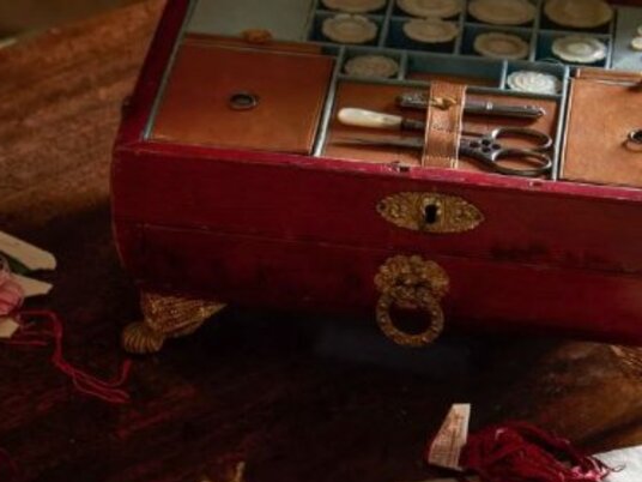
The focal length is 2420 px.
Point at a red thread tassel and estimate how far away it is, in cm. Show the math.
Location: (527, 473)
Edges: (462, 468), (607, 475)
Size in the image = sqrt((607 - 462)^2 + (475 - 468)^2) = 145 px
Real size ≈ 6.1 cm
Distance from the camera = focal length * real size / size in the image = 2420 * 6.1 / 145 = 101.8 cm
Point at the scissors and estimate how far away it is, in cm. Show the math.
Location: (468, 142)
Edges: (339, 120), (552, 161)
Size in the image = sqrt((552 - 339)^2 + (161 - 120)^2) = 217 px
Real size ≈ 9.4 cm
Distance from the camera = focal length * real size / size in the image = 2420 * 9.4 / 217 = 104.8 cm
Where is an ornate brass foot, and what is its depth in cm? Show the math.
Location: (165, 321)
Edges: (122, 339), (218, 302)
Size in the image = sqrt((218 - 122)^2 + (339 - 302)^2) = 103 px
Real size ≈ 4.6 cm
Distance from the camera = focal length * real size / size in the image = 2420 * 4.6 / 103 = 108.1 cm
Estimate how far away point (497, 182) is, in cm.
102.8
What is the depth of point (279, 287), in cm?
108.2
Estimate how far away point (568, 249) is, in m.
1.036
